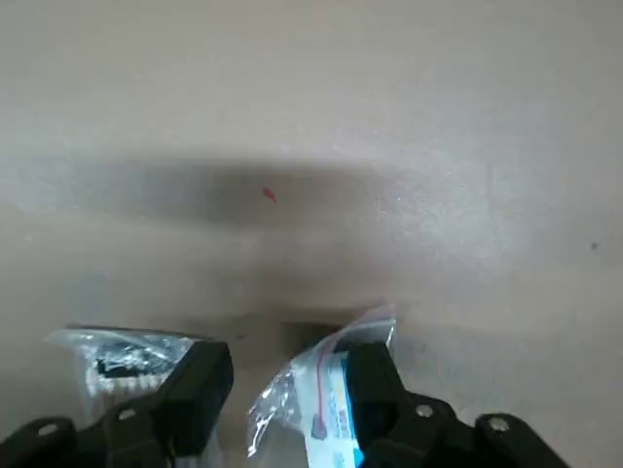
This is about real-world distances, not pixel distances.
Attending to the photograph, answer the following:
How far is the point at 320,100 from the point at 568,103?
123 millimetres

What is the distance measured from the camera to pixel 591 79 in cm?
18.4

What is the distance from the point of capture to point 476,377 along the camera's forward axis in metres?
0.202

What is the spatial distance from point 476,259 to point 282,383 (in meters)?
0.123

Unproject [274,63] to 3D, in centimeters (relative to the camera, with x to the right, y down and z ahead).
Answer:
(-2.0, -8.8, 18.9)

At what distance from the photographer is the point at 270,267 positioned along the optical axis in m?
0.201

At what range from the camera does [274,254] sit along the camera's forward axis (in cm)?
20.0

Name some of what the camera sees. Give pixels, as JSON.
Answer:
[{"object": "clear zip bag", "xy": [327, 389]}]

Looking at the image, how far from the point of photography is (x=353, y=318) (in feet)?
0.661

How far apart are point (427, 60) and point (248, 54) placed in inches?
3.54

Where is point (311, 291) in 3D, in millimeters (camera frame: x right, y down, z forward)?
(-2, 28, 201)

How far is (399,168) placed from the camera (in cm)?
19.2

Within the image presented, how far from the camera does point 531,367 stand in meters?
0.200

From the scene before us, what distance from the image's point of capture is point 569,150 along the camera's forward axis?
0.188 meters

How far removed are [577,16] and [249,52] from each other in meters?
0.161
